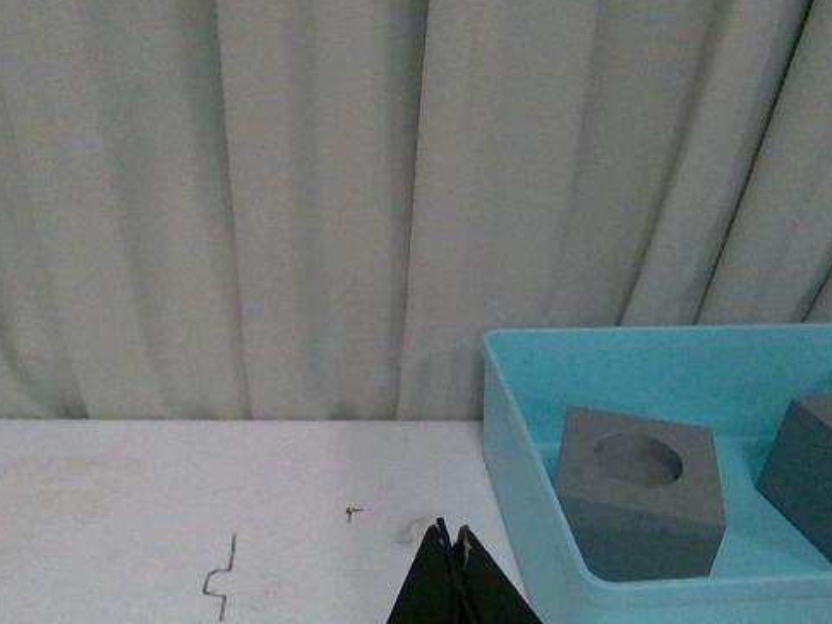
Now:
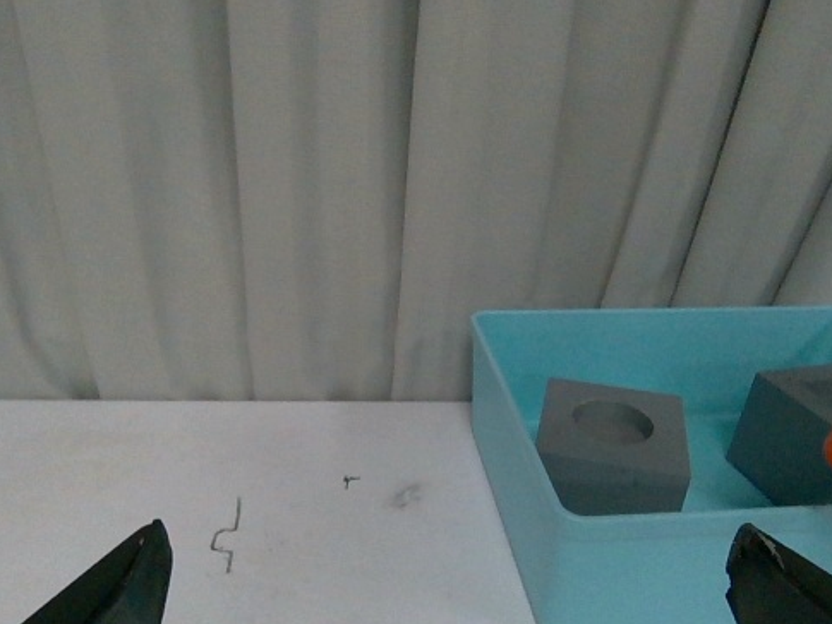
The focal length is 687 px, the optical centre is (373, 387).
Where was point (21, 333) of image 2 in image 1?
[2, 351]
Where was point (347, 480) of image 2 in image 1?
[350, 512]
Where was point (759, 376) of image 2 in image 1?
[795, 403]
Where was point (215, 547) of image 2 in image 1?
[207, 591]
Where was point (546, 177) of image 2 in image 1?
[566, 186]
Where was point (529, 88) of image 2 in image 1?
[549, 89]
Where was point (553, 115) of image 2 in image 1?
[575, 119]
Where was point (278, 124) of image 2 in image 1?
[274, 130]
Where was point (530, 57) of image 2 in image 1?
[551, 56]
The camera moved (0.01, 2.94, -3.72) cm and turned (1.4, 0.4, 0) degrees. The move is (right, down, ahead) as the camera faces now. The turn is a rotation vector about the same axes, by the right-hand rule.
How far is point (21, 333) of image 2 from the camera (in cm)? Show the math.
Same point in image 1: (2, 351)
Lens distortion: small
Without the rotation = (2, 351) rotated by (-1.4, -0.4, 0) degrees = (-4, 368)
Parallax in y = 368 - 333 = 35 px
Pixels from centre = 368 - 387 = -19 px
Depth = (focal length * move down - pixels from centre * move ahead) / parallax = (687 * 2.94 - (-19) * (-3.72)) / 35 = (2019.78 - 70.68) / 35 = 1949.1 / 35 = 55.7 cm
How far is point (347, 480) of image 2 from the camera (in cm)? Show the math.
Same point in image 1: (350, 512)
Lens distortion: small
Without the rotation = (350, 512) rotated by (-1.4, -0.4, 0) degrees = (345, 529)
Parallax in y = 529 - 480 = 49 px
Pixels from centre = 529 - 387 = 142 px
Depth = (focal length * move down - pixels from centre * move ahead) / parallax = (687 * 2.94 - 142 * (-3.72)) / 49 = (2019.78 - (-528.24)) / 49 = 2548.02 / 49 = 52.0 cm
